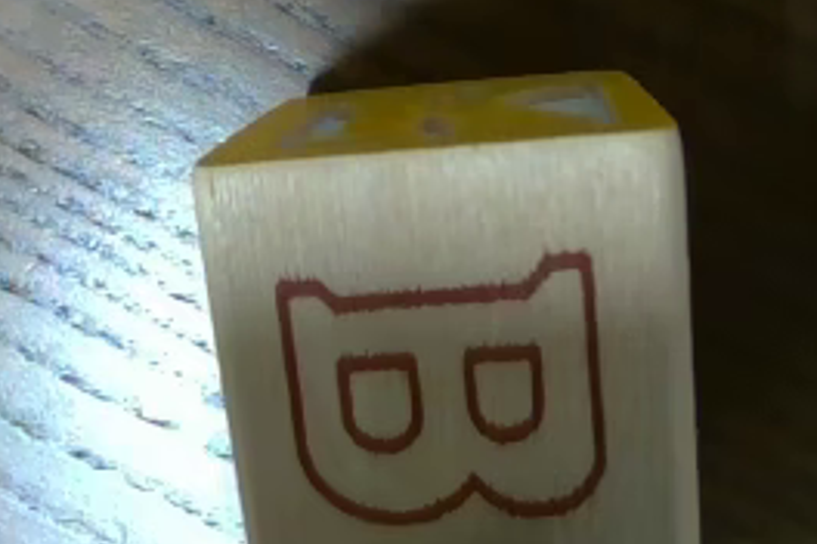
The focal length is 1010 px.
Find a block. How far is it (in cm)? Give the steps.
Location: (444, 233)
Opposite edges: (220, 355), (690, 329)
Apparent span = sqrt((690 - 220)^2 + (355 - 329)^2) = 471 px
True span ≈ 2.9 cm
Distance = focal length * true span / apparent span = 1010 * 2.9 / 471 = 6.2 cm
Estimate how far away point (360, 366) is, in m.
0.062
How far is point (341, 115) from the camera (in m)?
0.076
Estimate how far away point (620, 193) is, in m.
0.059
